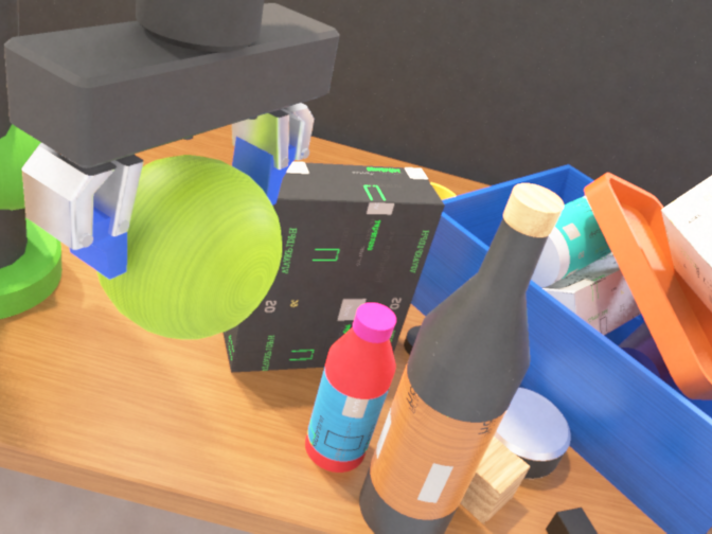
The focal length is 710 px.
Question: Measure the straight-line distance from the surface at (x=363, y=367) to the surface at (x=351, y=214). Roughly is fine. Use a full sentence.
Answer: Measured in 3D, the distance from the surface at (x=363, y=367) to the surface at (x=351, y=214) is 13 centimeters.

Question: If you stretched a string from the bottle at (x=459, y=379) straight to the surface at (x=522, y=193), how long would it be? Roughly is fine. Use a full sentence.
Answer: The distance separating the bottle at (x=459, y=379) and the surface at (x=522, y=193) is roughly 12 centimeters.

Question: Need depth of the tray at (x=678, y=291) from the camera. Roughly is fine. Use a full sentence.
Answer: Along the camera's viewing axis, the tray at (x=678, y=291) is 73 centimeters out.

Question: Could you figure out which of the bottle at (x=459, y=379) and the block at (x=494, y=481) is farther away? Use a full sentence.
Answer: Comparing the bottle at (x=459, y=379) with the block at (x=494, y=481), the object at greater depth is the block.

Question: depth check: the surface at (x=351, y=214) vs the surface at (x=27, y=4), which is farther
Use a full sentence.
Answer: Comparing how far the surface at (x=351, y=214) and the surface at (x=27, y=4) are from the camera, the farther is the surface at (x=27, y=4).

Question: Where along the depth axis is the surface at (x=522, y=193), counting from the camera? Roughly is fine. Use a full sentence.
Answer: In this image, the depth of the surface at (x=522, y=193) is roughly 41 centimeters.

